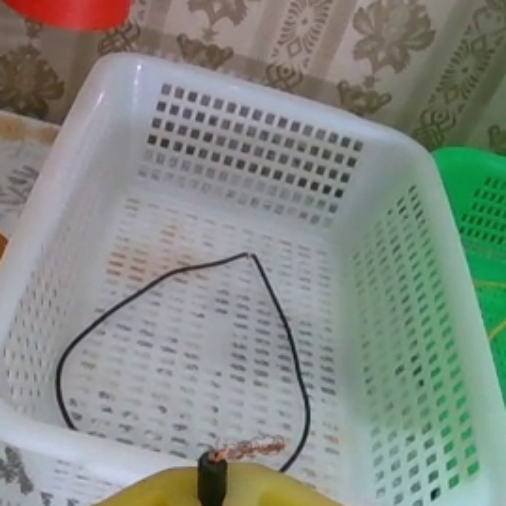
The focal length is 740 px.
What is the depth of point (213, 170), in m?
0.589
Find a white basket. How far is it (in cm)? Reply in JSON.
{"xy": [160, 89], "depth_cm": 55.8}
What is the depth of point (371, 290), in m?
0.534
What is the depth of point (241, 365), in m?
0.485
